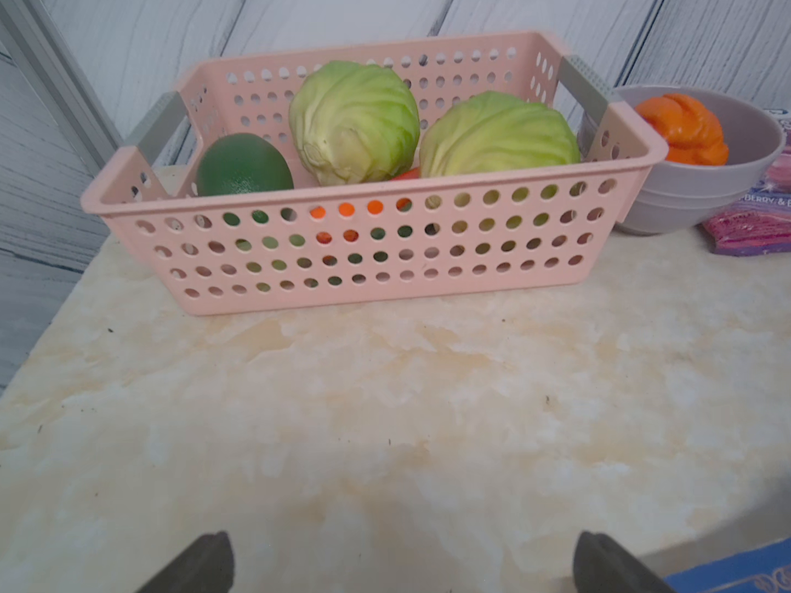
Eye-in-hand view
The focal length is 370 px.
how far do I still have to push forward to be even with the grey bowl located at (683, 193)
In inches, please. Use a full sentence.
Projected onto the approach axis, the distance from the fingertips to the grey bowl located at (683, 193) comes to 6.6 inches.
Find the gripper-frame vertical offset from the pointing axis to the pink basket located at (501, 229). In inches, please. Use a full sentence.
The TCP, moving up or down in the gripper's own frame to center on the pink basket located at (501, 229), needs to go 1.6 inches up.
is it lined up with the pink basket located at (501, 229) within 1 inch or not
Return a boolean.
false
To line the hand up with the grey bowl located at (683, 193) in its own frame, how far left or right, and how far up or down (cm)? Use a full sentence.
Aligning the claw with the grey bowl located at (683, 193) in the tool frame takes 18.1 centimeters to the right and 5.2 centimeters up.
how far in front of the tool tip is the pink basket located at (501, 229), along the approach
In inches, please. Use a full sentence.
The remaining forward travel before the fingers are even with the pink basket located at (501, 229) is 5.4 inches.
